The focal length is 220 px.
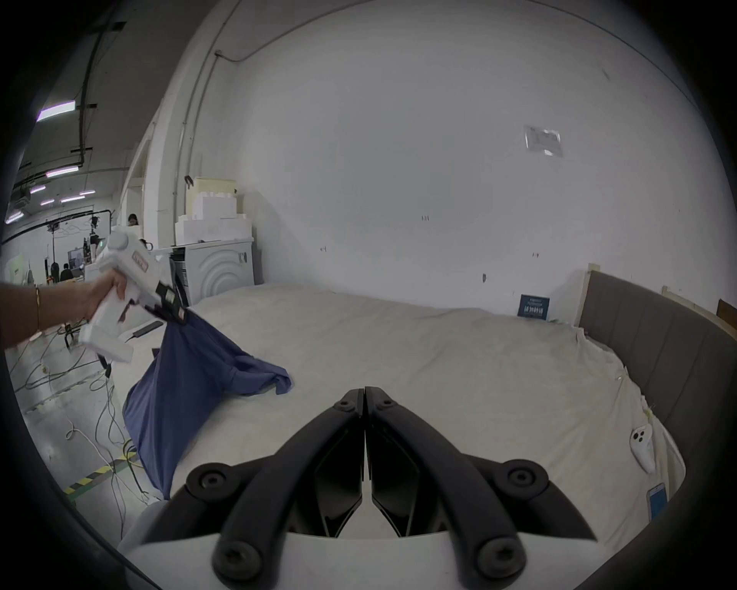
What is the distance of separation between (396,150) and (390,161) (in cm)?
7.7

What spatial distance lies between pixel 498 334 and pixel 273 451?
2.726 ft

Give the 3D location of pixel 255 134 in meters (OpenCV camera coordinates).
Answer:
(-0.983, -1.398, 1.384)

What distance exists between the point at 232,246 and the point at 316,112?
111.7cm

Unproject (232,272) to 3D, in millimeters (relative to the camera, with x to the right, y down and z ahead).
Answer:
(-956, -159, 1341)

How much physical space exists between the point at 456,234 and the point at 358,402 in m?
1.119

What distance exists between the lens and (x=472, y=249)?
1032 mm

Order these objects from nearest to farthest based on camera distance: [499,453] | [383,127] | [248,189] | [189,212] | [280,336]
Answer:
[499,453] → [280,336] → [383,127] → [189,212] → [248,189]

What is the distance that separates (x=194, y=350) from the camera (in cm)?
33.5

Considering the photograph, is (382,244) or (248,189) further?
(248,189)

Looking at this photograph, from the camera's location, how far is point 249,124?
1386 millimetres

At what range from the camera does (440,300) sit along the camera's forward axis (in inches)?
45.72

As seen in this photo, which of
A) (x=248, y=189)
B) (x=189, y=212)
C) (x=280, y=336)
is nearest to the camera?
(x=280, y=336)

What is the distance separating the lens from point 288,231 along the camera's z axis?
1.461m

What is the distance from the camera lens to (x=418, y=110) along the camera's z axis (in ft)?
3.029

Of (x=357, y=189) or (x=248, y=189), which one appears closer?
(x=357, y=189)

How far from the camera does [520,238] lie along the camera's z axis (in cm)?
91.5

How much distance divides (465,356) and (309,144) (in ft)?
5.051

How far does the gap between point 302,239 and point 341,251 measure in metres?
0.322

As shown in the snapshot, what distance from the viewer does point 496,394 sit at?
17.42 inches

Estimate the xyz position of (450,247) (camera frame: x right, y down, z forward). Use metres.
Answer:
(0.429, -0.253, 1.074)

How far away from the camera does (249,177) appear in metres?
1.510
